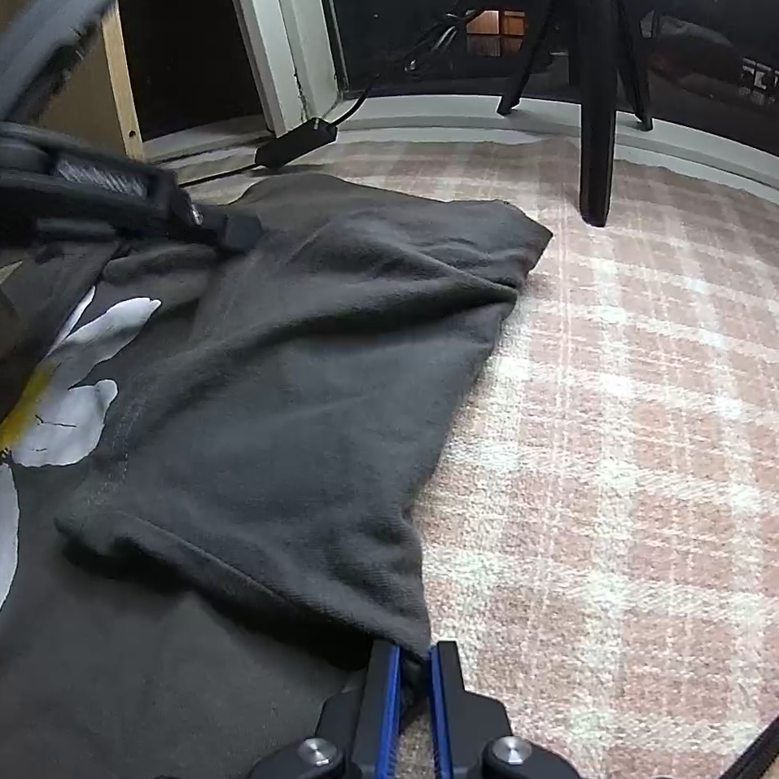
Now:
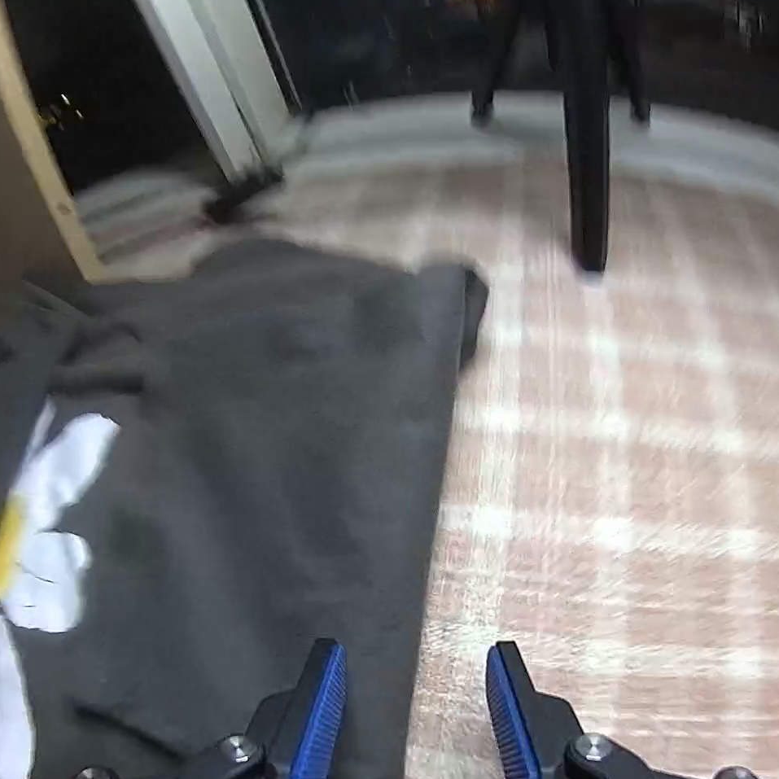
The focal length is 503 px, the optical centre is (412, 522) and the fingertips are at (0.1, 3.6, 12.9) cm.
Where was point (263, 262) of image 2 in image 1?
[318, 189]
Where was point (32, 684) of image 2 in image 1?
[25, 518]
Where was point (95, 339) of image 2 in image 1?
[149, 236]
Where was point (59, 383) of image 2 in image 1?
[106, 274]
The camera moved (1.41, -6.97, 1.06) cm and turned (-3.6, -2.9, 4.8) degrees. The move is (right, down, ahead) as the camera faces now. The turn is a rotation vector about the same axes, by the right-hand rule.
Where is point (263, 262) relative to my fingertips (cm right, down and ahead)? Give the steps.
Match in image 1: (318, 189)
Lens distortion: too large to triangulate
Depth by eye ~ 22.1 cm
Right of the camera ~ -7.5 cm
Down from the camera ~ -13.1 cm
Offset = (right, down, depth) - fingertips = (-7.5, -13.1, 22.1) - (0.1, 3.6, 12.9) = (-7.6, -16.7, 9.2) cm
Between the fingers? no
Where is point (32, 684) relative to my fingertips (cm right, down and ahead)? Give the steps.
Match in image 1: (25, 518)
Lens distortion: too large to triangulate
Depth by eye ~ 15.2 cm
Right of the camera ~ -15.4 cm
Down from the camera ~ 6.5 cm
Offset = (right, down, depth) - fingertips = (-15.4, 6.5, 15.2) - (0.1, 3.6, 12.9) = (-15.5, 2.9, 2.3) cm
Between the fingers? no
